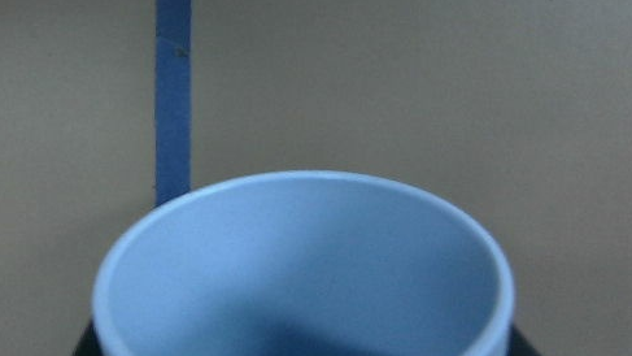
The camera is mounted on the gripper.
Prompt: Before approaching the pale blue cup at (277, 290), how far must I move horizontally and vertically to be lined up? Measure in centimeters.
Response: 0.4 to the left, 0.7 up

